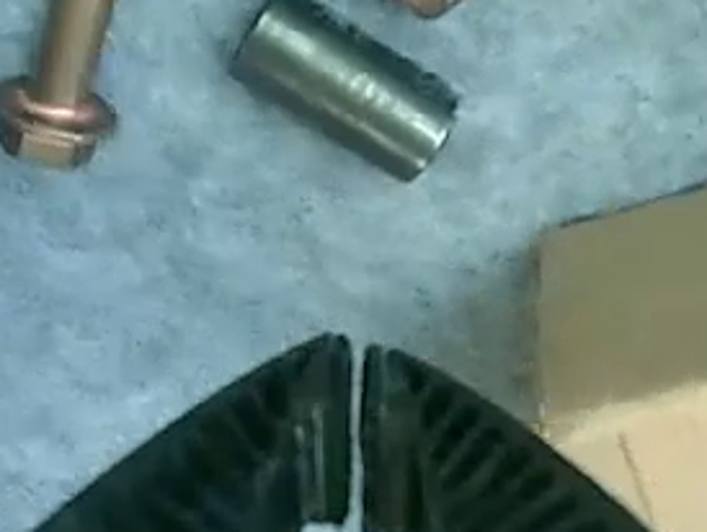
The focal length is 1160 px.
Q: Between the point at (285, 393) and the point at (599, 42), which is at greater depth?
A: the point at (599, 42)
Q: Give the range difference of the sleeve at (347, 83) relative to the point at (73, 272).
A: about -4.1 cm
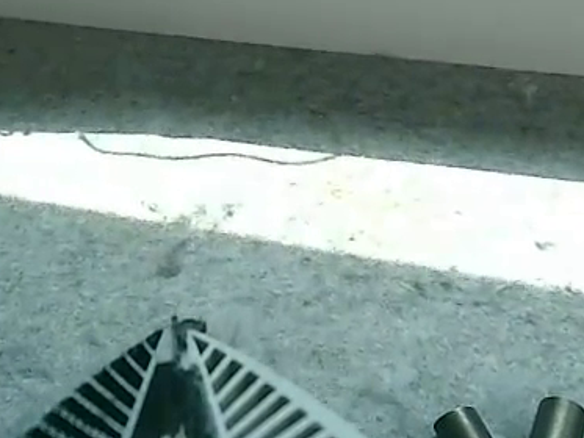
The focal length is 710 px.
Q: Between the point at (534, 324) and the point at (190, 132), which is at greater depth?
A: the point at (190, 132)
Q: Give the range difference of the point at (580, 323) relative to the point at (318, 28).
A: about -15.9 cm
